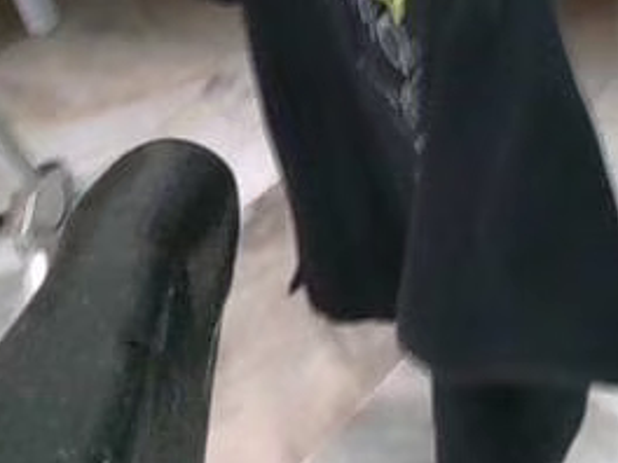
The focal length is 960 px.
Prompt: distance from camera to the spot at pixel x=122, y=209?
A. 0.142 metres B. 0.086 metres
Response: B. 0.086 metres

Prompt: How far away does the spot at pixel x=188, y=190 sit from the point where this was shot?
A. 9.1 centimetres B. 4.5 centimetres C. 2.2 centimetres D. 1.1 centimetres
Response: A. 9.1 centimetres

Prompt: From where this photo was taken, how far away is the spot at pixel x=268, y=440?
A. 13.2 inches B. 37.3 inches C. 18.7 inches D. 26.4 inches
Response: B. 37.3 inches

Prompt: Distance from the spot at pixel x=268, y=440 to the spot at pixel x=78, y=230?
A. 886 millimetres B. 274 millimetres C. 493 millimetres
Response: A. 886 millimetres

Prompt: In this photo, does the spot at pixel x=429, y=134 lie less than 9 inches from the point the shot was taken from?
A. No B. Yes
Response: A. No

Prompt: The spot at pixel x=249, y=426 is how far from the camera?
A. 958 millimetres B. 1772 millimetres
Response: A. 958 millimetres

